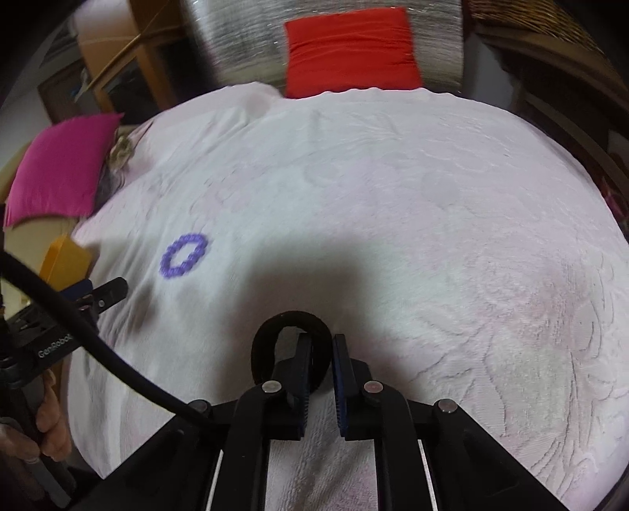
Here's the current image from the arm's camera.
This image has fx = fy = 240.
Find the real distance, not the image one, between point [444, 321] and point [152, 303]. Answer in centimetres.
Approximately 24.4 centimetres

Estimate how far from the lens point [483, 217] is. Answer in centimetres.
Approximately 17.3 centimetres

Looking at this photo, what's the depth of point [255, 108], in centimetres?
Approximately 44.2 centimetres

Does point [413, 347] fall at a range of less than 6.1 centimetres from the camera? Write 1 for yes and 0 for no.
0

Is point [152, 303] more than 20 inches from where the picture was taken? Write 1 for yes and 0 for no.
0

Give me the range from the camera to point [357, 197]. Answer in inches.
Approximately 8.0 inches

